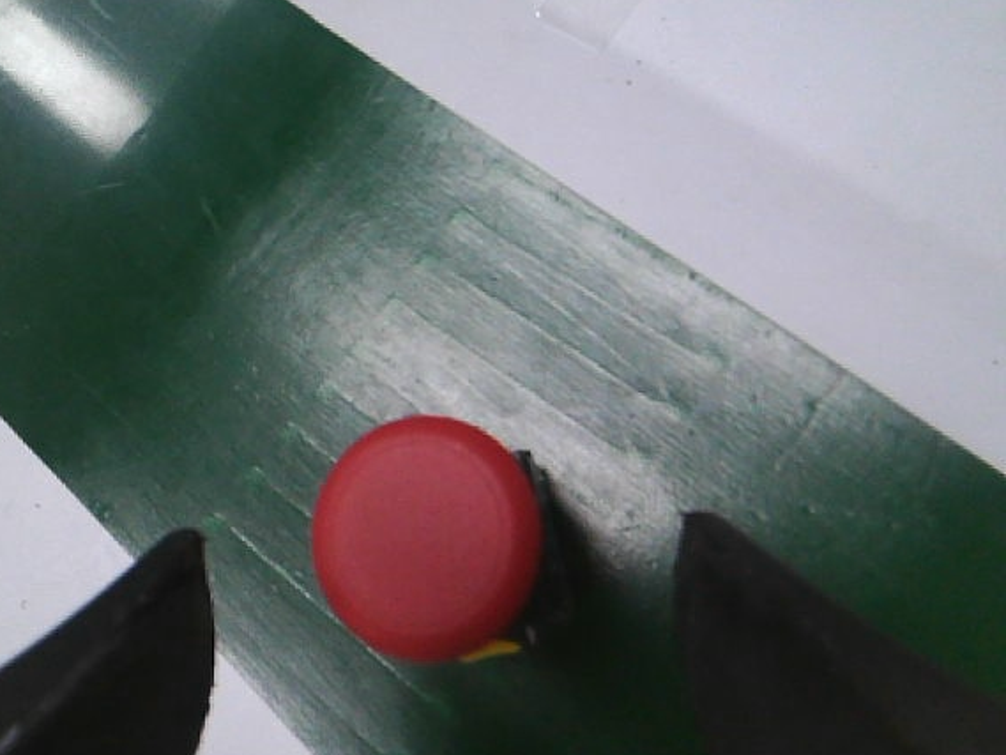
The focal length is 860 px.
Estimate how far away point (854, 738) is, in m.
0.071
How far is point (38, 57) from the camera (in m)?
0.269
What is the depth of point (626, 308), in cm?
21.0
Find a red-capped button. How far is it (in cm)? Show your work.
Location: (426, 511)
Edge pixels: (427, 416), (427, 660)
Size in pixels = 660 - 416 = 244 px
True size ≈ 3.7 cm
Distance from the camera = focal length * true size / size in pixels = 860 * 3.7 / 244 = 13.0 cm
